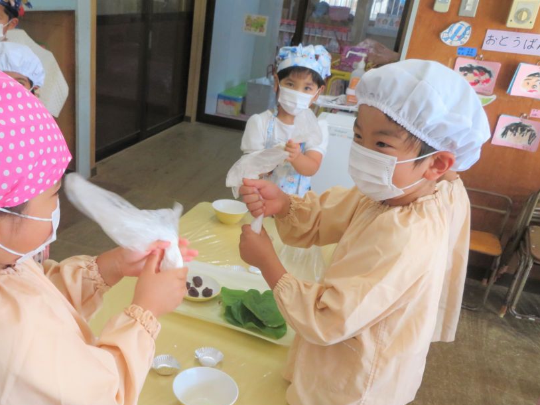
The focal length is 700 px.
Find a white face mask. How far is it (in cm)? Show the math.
Location: (377, 172)
Opposite edges: (349, 161), (412, 186)
Span in the image = sqrt((412 - 349)^2 + (186 - 161)^2) = 68 px
Physical span ≈ 12.3 cm
Distance from the camera = focal length * physical span / span in the image = 700 * 12.3 / 68 = 126.6 cm
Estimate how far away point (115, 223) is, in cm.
114.7
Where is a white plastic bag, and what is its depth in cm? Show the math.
Location: (272, 157)
Opposite edges: (232, 194), (314, 117)
Span in the image = sqrt((314 - 232)^2 + (194 - 117)^2) = 112 px
Physical span ≈ 27.2 cm
Distance from the camera = focal length * physical span / span in the image = 700 * 27.2 / 112 = 170.0 cm
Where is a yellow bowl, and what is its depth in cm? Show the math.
Location: (205, 392)
Opposite edges: (172, 388), (238, 396)
Span in the image = sqrt((238 - 172)^2 + (396 - 388)^2) = 66 px
Physical span ≈ 12.6 cm
Distance from the camera = focal length * physical span / span in the image = 700 * 12.6 / 66 = 133.6 cm
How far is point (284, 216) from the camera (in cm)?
150.7
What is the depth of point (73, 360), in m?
0.98
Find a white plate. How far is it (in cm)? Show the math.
Location: (215, 305)
Opposite edges: (186, 265), (294, 336)
Span in the image = sqrt((294 - 186)^2 + (336 - 265)^2) = 129 px
Physical span ≈ 31.1 cm
Distance from the camera = focal length * physical span / span in the image = 700 * 31.1 / 129 = 168.8 cm
